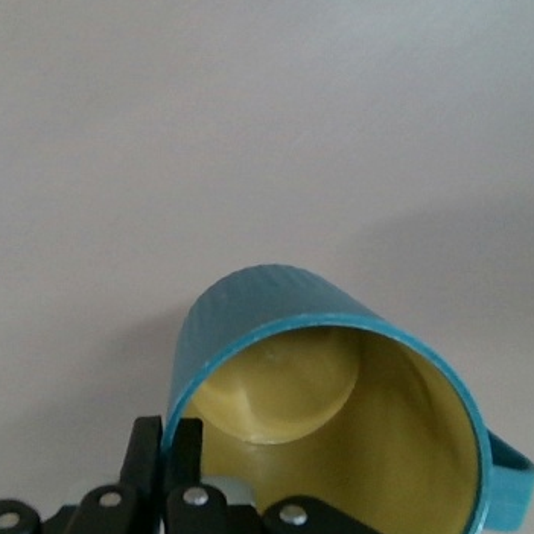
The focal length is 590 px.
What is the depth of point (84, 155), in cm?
36.6
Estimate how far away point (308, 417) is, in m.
0.226
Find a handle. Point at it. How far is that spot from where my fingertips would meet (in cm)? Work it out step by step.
Where the fingertips would meet: pixel (167, 449), depth: about 16.4 cm
Handle: pixel (514, 472), depth: about 16.1 cm
Forward = object depth - fingertip depth = 16.1 - 16.4 = -0.3 cm
Right of the fingertips: about 9.6 cm
Down from the fingertips: about 0.6 cm
Distance = sqrt(forward^2 + right^2 + down^2) = sqrt((-0.3)^2 + 9.6^2 + 0.6^2) = 9.6 cm
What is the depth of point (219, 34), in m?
0.351
